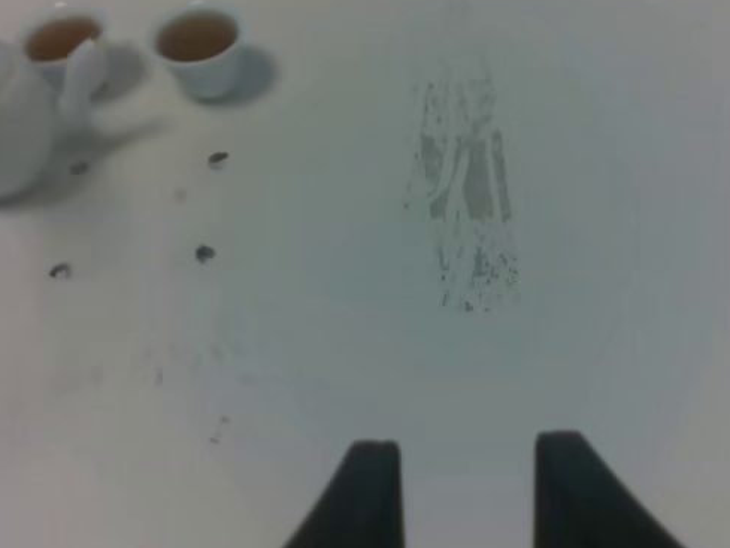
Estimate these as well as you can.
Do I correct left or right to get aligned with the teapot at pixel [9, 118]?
left
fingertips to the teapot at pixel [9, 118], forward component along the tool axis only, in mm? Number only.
370
